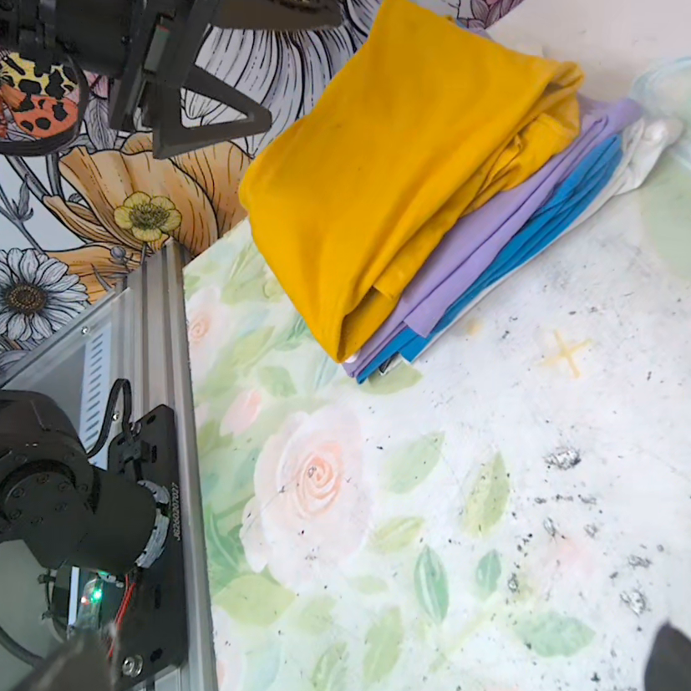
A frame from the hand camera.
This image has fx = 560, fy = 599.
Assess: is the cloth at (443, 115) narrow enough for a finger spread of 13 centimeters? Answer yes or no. no
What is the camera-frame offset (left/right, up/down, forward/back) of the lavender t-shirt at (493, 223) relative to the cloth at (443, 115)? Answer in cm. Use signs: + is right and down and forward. (+2.7, +7.1, -2.7)
